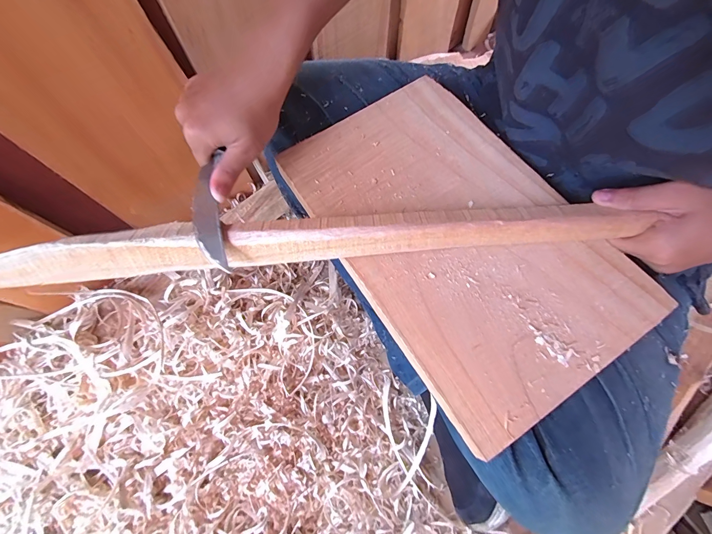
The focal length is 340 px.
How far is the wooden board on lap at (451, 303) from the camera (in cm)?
31.0
